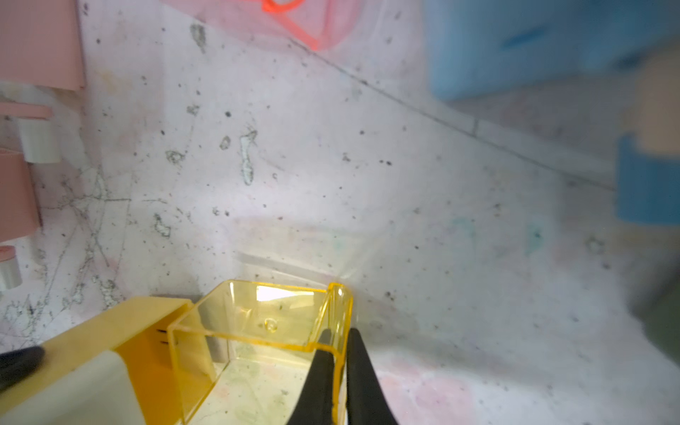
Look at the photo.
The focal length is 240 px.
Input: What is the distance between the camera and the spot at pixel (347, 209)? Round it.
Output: 9 centimetres
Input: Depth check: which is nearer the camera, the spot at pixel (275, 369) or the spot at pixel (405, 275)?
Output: the spot at pixel (405, 275)
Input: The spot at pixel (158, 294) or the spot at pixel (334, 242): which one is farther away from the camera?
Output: the spot at pixel (158, 294)
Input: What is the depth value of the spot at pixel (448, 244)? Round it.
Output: 8 centimetres
